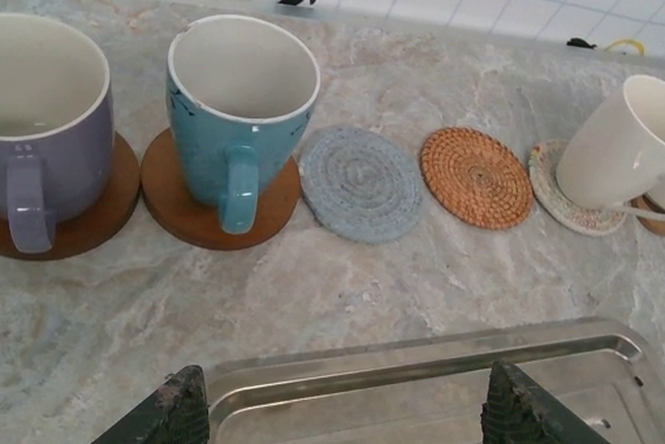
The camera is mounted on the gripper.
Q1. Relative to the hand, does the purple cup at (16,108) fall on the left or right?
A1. left

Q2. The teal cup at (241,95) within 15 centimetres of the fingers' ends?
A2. No

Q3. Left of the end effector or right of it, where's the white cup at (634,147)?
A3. right

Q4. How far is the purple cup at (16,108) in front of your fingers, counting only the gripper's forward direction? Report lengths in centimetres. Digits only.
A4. 23

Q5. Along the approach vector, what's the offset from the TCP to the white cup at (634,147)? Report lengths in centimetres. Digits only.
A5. 29

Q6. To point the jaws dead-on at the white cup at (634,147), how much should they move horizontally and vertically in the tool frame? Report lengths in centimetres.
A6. 22 to the right / 6 down

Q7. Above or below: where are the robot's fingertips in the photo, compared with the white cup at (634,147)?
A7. Below

